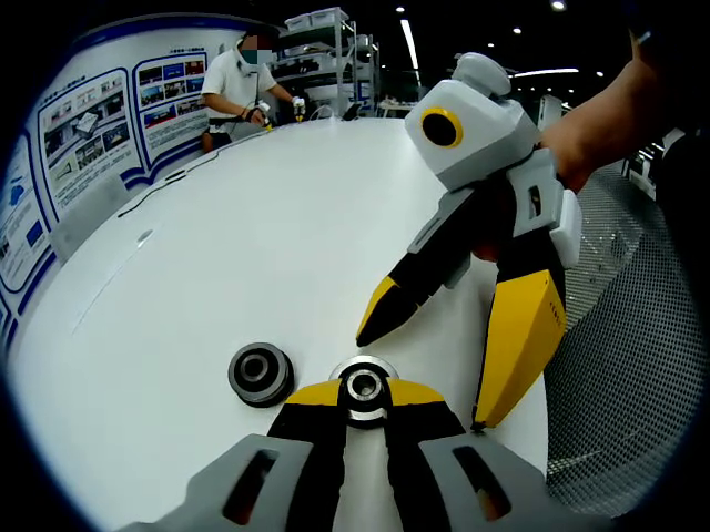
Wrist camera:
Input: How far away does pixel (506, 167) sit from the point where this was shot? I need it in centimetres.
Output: 10.6 centimetres
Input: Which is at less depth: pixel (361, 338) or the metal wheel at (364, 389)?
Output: the metal wheel at (364, 389)
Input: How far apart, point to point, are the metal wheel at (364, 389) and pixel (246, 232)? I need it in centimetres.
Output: 25.0 centimetres
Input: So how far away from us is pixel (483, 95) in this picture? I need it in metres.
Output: 0.087 metres
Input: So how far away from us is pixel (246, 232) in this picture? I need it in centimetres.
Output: 28.2 centimetres
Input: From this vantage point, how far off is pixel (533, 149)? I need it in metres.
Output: 0.093 metres
